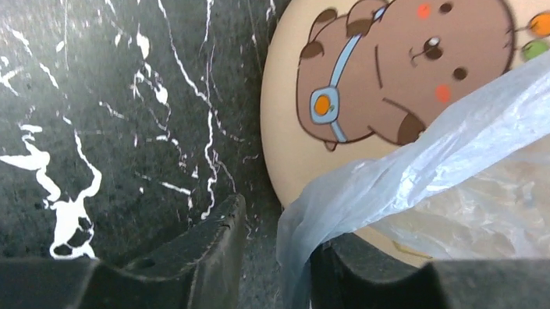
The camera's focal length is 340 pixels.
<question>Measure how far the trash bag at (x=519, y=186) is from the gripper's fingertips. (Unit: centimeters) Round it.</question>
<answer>9</answer>
